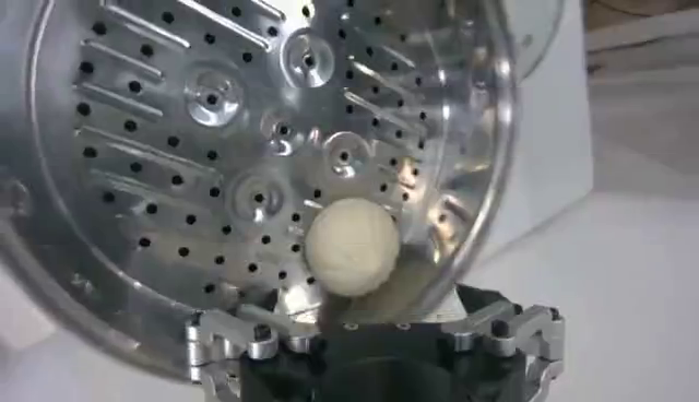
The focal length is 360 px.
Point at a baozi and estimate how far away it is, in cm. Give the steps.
Location: (352, 246)
Endpoints: (352, 198), (352, 296)
Apparent size = 296 - 198 = 98 px
Real size: about 7.4 cm
Depth = focal length * real size / apparent size = 360 * 7.4 / 98 = 27.2 cm
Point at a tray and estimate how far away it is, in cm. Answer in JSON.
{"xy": [196, 120], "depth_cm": 23.4}
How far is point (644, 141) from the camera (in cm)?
80.0
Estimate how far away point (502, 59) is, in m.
0.243
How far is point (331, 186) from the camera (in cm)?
28.2
